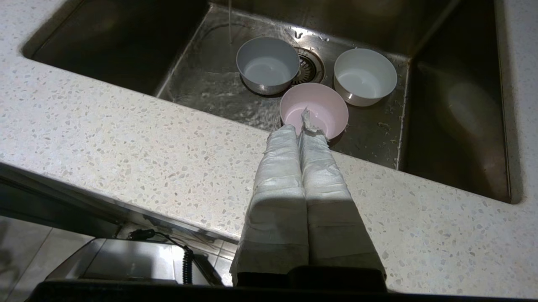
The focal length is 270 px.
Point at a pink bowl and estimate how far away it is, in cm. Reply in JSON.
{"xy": [311, 95], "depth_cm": 52.6}
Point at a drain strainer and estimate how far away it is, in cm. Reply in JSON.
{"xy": [311, 74], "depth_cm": 56.7}
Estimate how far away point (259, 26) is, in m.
0.626
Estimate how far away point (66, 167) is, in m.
0.218
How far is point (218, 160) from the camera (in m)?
0.232
